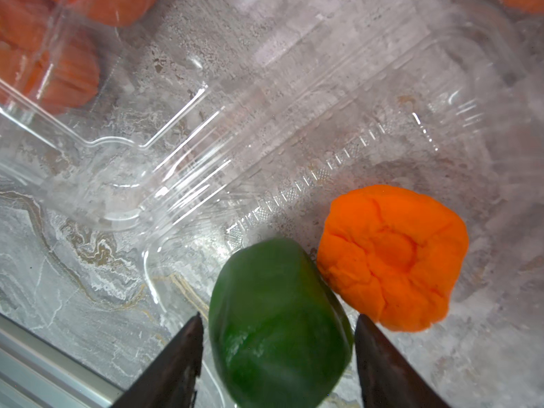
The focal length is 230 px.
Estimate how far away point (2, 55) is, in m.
0.121
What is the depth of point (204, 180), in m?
0.163
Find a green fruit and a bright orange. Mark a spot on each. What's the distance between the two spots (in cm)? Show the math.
Green fruit: pixel (278, 323), depth ≈ 8.9 cm
Bright orange: pixel (394, 244), depth ≈ 9.6 cm
Difference in the image plane ≈ 5.5 cm
Depth difference = 9.6 − 8.9 = 0.7 cm
Distance = √(difference in the image plane² + depth difference²) = √(5.5² + 0.7²) = 5.5 cm
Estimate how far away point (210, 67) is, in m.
0.155
